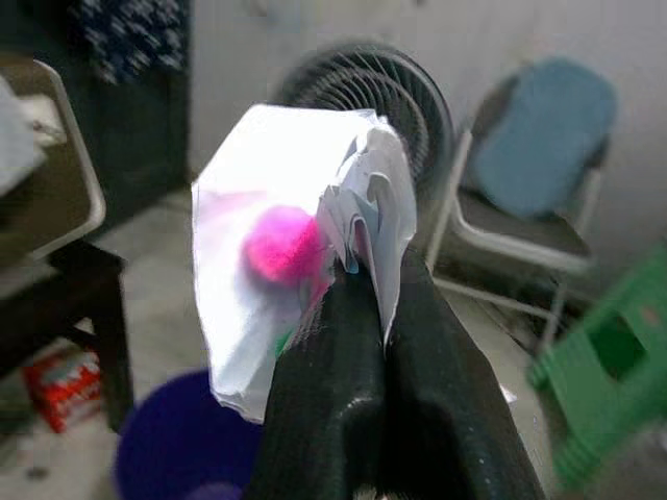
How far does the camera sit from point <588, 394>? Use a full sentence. Along the camera's viewing axis, point <588, 394> is 964 mm out.
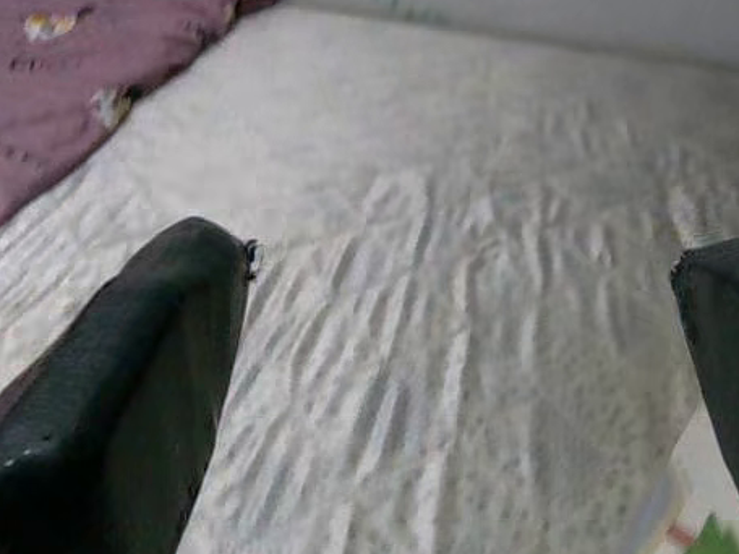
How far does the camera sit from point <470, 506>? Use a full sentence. Along the camera's viewing axis, point <470, 506> is 499 mm out.
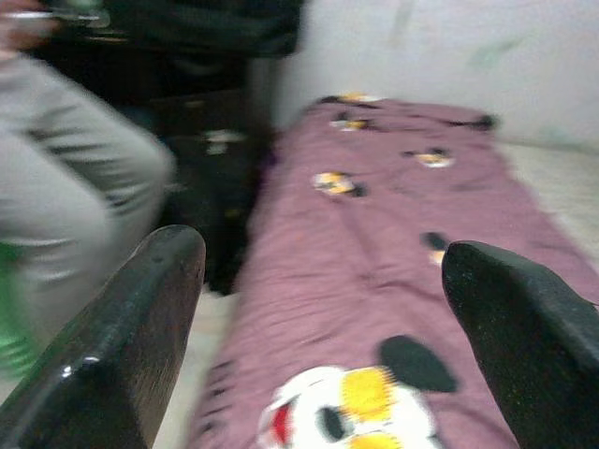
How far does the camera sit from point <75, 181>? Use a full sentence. Along the camera's viewing axis, point <75, 181> is 685 mm out.
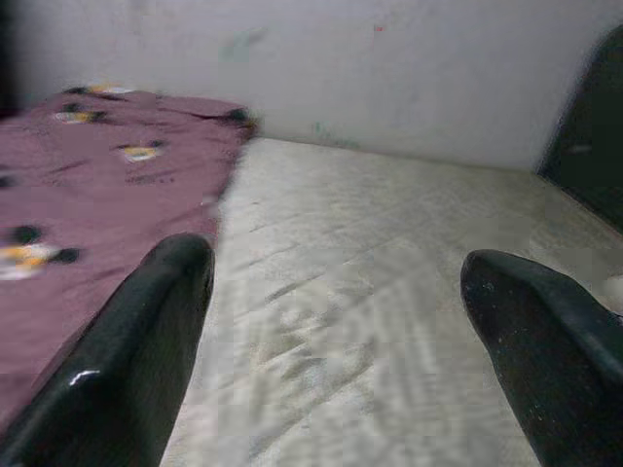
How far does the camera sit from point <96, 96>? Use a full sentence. Along the camera's viewing axis, point <96, 96> is 1181 mm out.
